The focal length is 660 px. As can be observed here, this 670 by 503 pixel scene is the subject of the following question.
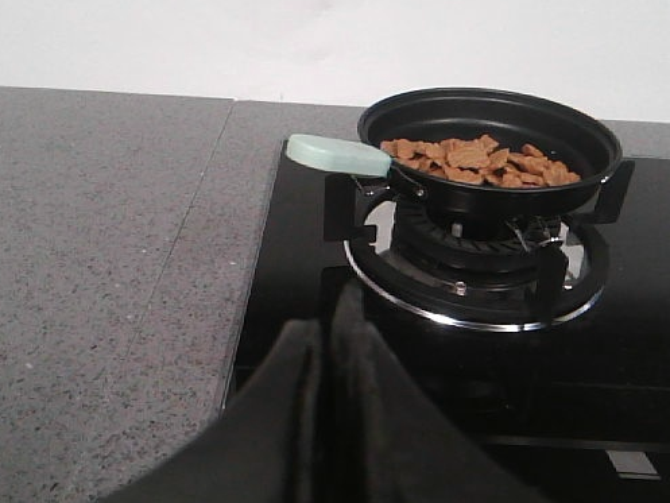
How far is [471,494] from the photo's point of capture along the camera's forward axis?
0.219ft

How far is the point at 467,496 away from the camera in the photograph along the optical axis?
66 mm

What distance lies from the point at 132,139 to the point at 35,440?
33.8cm

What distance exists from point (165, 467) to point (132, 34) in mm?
657

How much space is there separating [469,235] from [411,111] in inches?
4.63

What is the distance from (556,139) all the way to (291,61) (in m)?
0.306

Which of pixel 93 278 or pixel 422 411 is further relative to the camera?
pixel 93 278

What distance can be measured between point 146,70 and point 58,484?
476 millimetres

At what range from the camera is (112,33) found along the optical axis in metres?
0.654

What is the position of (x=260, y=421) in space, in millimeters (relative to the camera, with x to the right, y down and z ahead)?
(-9, 21, 84)

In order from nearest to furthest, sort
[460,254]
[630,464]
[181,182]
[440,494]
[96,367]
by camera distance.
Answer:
[440,494] < [630,464] < [96,367] < [460,254] < [181,182]

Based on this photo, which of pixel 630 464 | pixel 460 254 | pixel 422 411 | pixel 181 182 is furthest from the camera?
pixel 181 182

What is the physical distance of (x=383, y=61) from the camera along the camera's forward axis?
2.178ft

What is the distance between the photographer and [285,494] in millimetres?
66

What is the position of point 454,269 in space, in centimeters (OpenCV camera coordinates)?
(7.5, 1.1, 41.3)

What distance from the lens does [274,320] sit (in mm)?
396

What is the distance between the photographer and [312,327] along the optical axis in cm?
11.9

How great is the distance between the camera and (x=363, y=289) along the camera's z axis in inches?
16.62

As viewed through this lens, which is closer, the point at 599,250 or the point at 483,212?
the point at 483,212

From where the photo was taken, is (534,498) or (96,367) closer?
(534,498)

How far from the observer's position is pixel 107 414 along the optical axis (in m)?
0.337

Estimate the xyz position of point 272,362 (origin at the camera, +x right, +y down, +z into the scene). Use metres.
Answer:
(-0.010, 0.017, 0.105)

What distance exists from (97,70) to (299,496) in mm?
686
